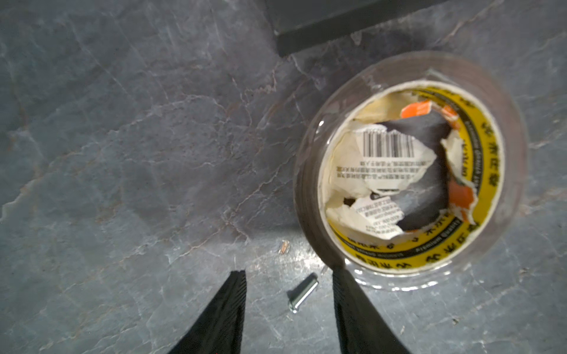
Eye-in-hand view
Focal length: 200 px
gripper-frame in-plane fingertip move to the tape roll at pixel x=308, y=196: 1.0 cm right; 3.8 cm up
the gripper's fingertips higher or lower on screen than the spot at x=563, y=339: higher
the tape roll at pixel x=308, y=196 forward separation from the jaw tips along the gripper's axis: 1.3 cm
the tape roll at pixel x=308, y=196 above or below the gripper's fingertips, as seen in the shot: above
